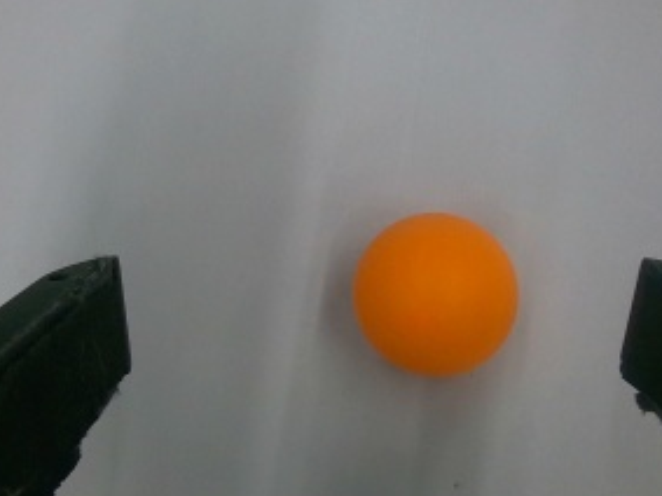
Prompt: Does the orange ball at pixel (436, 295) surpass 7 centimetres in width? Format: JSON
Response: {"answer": false}

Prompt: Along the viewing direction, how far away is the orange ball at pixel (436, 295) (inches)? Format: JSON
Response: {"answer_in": 4.5}

